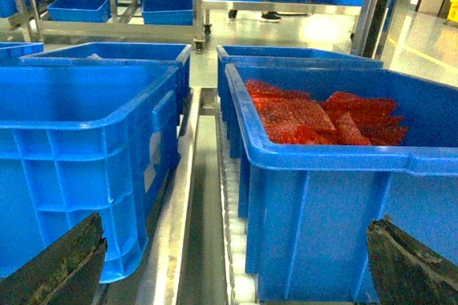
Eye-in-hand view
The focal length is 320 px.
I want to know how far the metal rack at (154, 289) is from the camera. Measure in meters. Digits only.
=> 0.310
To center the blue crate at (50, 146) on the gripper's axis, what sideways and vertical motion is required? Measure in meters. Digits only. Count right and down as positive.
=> [-0.134, 0.053]
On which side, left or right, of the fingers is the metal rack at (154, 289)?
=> left
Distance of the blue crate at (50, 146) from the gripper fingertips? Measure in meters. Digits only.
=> 0.201
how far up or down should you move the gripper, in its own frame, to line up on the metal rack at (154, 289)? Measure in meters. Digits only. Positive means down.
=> 0.201
